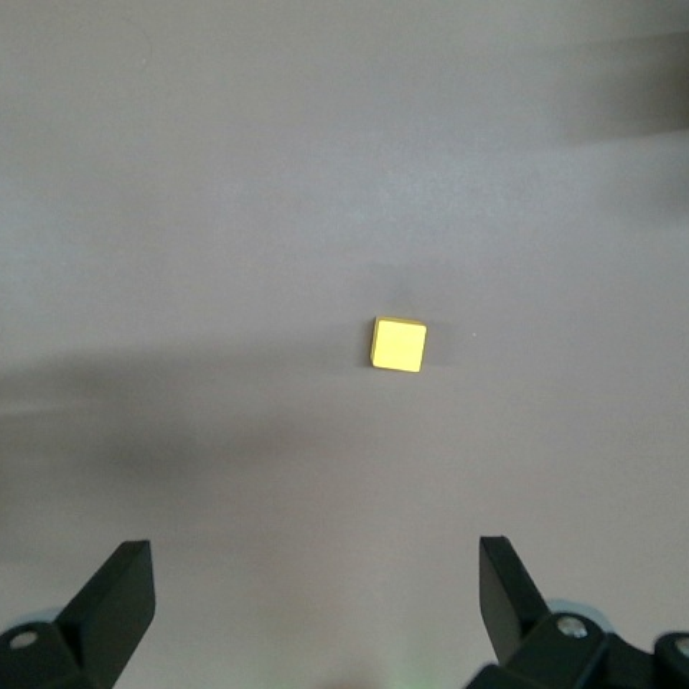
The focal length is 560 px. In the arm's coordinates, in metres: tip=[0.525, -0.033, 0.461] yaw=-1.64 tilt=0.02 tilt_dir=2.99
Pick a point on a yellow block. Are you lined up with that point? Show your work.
Yellow block: pixel (399, 338)
Going straight down, the gripper lands at: (340, 342)
Gap right in the image ≈ 0.063 m
Gap up in the image ≈ 0.009 m
Image right, in the arm's axes = (cos(yaw), sin(yaw)) = (cos(-1.64), sin(-1.64)) = (-0.069, -0.998)
Image up, in the arm's axes = (-sin(yaw), cos(yaw)) = (0.998, -0.069)
Move = gap right × image right + gap up × image up = 0.063 × (-0.069, -0.998) + 0.009 × (0.998, -0.069) = (0.005, -0.063) m
New position = tip + move = (0.525, -0.033) + (0.005, -0.063) = (0.530, -0.096) m
Distance to move = √(0.005² + (-0.063)²) = 0.063 m
Lined up (within 0.02 m)? 0.063 ≥ 0.02, so no
